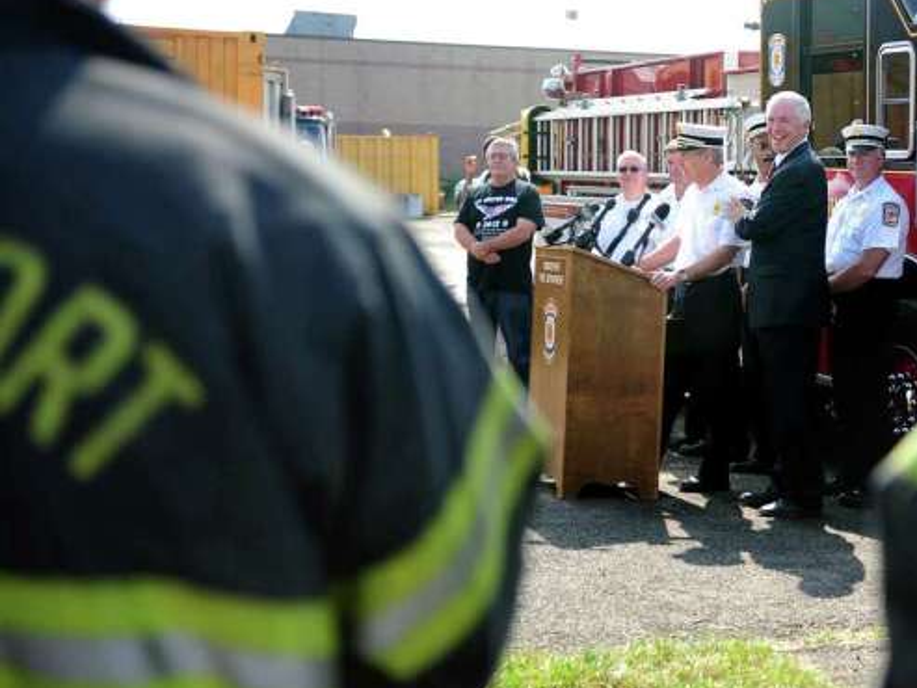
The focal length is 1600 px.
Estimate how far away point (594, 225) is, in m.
10.70
